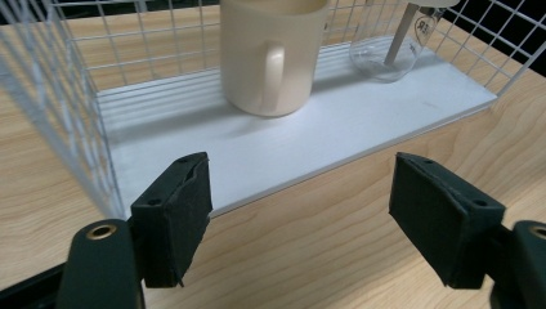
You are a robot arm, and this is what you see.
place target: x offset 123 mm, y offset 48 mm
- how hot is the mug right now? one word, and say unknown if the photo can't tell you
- unknown
- For this image, determine the depth of the spot at (x=146, y=86). Round it.
- 26cm.
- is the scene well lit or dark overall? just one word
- lit
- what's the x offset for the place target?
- it's 123 mm
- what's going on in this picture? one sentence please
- a black two-fingered gripper is open in front of a white shelf with wire sides, which holds a cream mug and a clear glass item on a wood-look surface.
